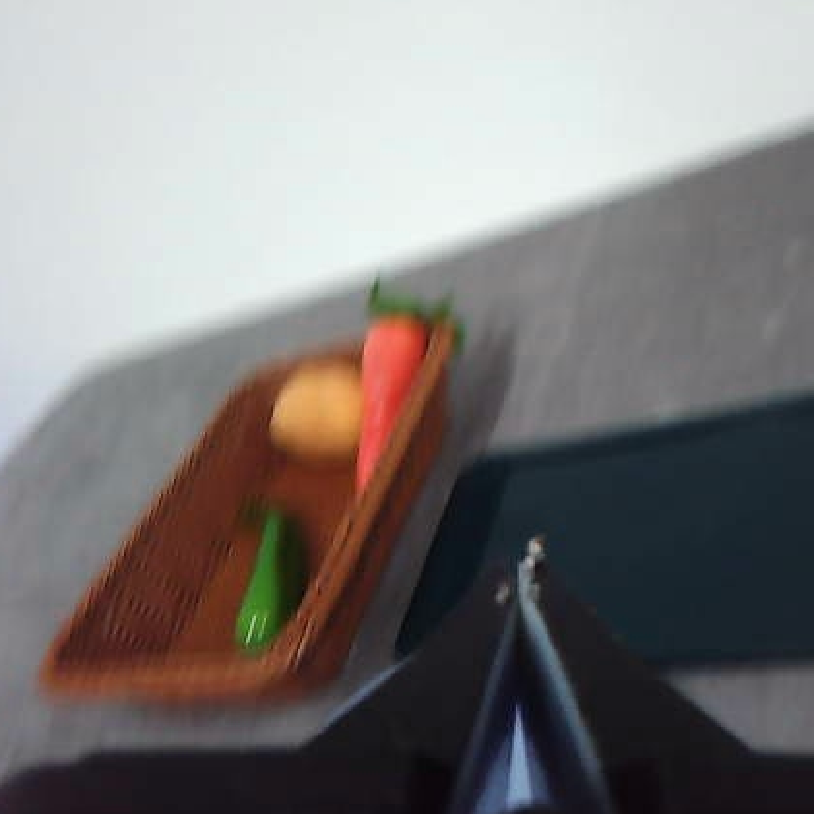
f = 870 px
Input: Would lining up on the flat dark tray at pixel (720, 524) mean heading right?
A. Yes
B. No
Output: A. Yes
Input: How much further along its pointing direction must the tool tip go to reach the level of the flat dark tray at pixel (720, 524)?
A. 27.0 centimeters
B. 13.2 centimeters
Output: A. 27.0 centimeters
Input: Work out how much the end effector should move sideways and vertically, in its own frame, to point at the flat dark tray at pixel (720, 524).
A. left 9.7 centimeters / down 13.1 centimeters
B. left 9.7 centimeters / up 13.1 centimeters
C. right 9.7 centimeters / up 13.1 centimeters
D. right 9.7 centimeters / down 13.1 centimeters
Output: D. right 9.7 centimeters / down 13.1 centimeters
